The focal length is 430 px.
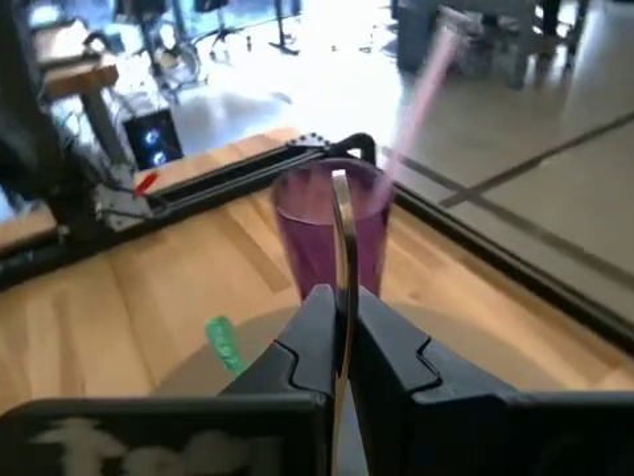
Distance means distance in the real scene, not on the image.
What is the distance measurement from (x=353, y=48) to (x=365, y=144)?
12.427 feet

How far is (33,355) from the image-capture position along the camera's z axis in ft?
1.361

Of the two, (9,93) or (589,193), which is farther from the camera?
(589,193)

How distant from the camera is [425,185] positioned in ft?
7.173

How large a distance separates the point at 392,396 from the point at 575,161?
2.579 metres

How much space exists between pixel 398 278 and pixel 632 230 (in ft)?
5.870

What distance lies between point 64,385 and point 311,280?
0.838 feet

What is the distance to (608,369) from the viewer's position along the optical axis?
1.148 ft

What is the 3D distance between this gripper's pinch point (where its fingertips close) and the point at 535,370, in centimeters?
31.3

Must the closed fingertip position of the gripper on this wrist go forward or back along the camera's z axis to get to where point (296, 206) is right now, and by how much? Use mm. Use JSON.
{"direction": "forward", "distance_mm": 213}

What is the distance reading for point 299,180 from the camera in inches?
12.87

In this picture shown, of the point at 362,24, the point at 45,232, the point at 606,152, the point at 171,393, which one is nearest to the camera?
the point at 171,393

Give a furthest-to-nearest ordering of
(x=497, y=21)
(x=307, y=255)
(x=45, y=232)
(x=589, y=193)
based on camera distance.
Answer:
(x=497, y=21), (x=589, y=193), (x=45, y=232), (x=307, y=255)

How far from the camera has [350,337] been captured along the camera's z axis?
9.2cm

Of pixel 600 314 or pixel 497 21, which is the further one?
pixel 497 21

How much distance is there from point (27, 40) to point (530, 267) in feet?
1.888

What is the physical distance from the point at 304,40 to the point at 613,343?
14.404 ft

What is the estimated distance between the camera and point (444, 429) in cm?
5.0

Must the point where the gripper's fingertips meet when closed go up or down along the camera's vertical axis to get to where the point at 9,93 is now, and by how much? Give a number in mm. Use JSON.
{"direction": "up", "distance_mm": 170}

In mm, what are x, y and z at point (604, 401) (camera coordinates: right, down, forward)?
(23, 13, 35)

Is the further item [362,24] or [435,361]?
[362,24]

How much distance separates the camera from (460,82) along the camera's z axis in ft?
10.711

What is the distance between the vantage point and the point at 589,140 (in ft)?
7.865

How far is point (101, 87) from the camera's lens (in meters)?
1.293

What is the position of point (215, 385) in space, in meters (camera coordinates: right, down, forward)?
(-0.088, 0.128, 0.370)

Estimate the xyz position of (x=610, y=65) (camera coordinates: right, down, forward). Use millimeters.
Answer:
(2214, -1299, 3234)

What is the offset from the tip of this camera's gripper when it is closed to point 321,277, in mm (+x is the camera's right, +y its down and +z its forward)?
(-5, 11, 205)
